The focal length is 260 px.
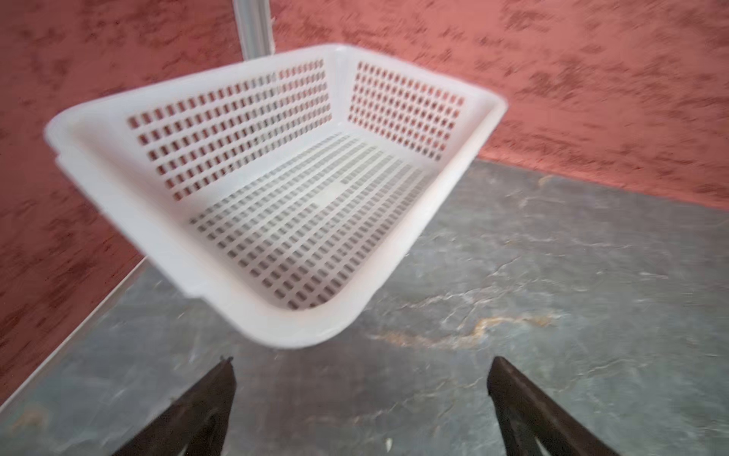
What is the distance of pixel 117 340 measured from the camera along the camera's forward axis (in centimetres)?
19.2

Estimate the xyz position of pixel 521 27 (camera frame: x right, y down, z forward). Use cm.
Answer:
(20.2, -23.5, 32.4)

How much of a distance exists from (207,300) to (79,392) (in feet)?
0.503

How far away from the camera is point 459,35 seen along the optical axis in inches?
13.51

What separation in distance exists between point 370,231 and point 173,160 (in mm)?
210

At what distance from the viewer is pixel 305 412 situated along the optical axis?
175 mm

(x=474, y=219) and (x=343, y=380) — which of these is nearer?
(x=343, y=380)

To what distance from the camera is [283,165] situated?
0.344 metres

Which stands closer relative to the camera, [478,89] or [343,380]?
[343,380]

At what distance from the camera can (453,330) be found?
22.3 centimetres

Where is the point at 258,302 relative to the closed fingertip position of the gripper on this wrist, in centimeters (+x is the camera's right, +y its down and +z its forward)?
(-4.4, -2.0, 1.7)

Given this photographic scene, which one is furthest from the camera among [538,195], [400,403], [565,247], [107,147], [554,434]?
[538,195]

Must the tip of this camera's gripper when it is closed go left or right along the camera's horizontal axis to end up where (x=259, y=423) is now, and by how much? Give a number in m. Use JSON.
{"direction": "left", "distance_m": 0.066}

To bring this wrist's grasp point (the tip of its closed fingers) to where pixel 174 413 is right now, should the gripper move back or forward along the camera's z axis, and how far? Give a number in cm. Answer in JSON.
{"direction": "back", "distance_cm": 2.5}

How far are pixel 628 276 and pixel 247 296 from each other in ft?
1.263

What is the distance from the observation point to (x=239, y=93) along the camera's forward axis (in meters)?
0.286

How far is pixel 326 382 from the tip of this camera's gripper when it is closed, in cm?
11.2

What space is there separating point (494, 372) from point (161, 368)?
0.215m

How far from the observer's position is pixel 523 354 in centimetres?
21.6

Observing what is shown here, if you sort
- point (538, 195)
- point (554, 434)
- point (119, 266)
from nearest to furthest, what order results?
point (554, 434), point (119, 266), point (538, 195)

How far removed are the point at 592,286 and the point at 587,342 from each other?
0.069 metres

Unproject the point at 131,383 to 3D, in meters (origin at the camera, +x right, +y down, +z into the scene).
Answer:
(-0.158, 0.101, 0.175)

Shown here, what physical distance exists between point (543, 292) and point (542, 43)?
0.295m

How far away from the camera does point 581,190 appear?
38.1cm

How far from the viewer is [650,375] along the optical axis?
214mm

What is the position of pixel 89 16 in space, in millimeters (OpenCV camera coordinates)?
(-214, -154, 201)

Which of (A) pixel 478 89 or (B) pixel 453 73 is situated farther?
(B) pixel 453 73
